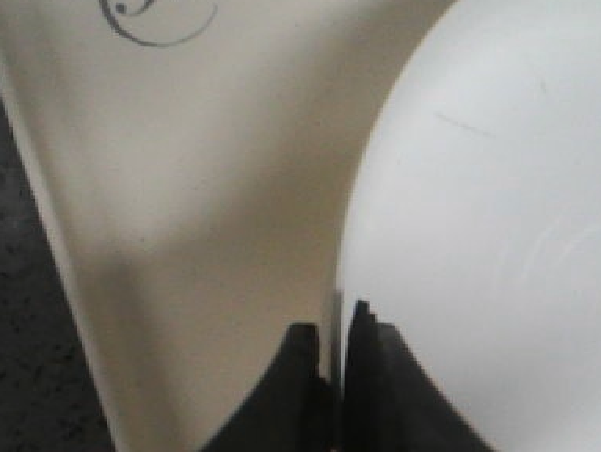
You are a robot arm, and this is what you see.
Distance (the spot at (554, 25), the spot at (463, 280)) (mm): 66
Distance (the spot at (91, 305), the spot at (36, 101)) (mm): 47
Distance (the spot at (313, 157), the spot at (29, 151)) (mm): 68
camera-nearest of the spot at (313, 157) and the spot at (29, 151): spot at (29, 151)
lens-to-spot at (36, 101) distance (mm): 176
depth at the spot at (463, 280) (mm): 173
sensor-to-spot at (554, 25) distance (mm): 181
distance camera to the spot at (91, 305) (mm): 178
